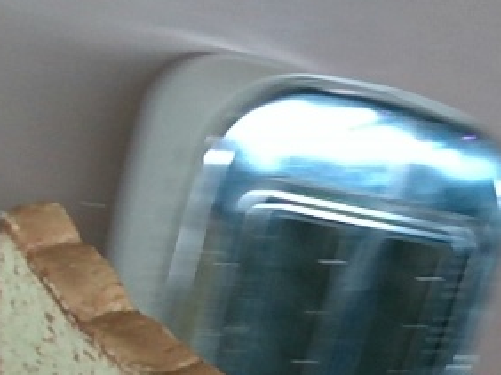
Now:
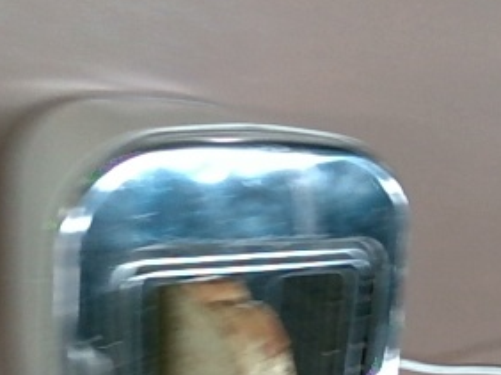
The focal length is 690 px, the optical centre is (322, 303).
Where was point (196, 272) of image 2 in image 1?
[313, 214]
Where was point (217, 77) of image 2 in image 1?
[345, 63]
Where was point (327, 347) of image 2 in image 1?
[409, 320]
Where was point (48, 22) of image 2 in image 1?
out of view
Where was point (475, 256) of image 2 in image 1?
out of view
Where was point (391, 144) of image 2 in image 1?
hidden
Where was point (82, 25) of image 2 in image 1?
out of view
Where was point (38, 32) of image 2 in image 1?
out of view
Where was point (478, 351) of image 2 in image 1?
out of view
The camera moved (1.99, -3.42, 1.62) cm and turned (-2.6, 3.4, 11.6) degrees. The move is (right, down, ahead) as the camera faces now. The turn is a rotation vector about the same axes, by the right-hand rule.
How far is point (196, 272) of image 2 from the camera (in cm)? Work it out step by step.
In image 1: (313, 214)
Lens distortion: small
Corrected for the turn = (313, 214) rotated by (2.6, -3.4, -11.6) degrees = (251, 190)
Shift in y = 190 − 272 = -82 px
Pixels from centre = 190 − 303 = -113 px
Depth = (focal length × move down − pixels from centre × move ahead) / shift = (690 × (-3.42) − (-113) × 1.62) / (-82) = (-2359.8 − (-183.06)) / (-82) = -2176.74 / (-82) = 26.5 cm
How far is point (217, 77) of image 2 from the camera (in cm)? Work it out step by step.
In image 1: (345, 63)
Lens distortion: small
Corrected for the turn = (345, 63) rotated by (2.6, -3.4, -11.6) degrees = (251, 31)
Shift in y = 31 − 77 = -46 px
Pixels from centre = 31 − 303 = -272 px
Depth = (focal length × move down − pixels from centre × move ahead) / shift = (690 × (-3.42) − (-272) × 1.62) / (-46) = (-2359.8 − (-440.64)) / (-46) = -1919.16 / (-46) = 41.7 cm
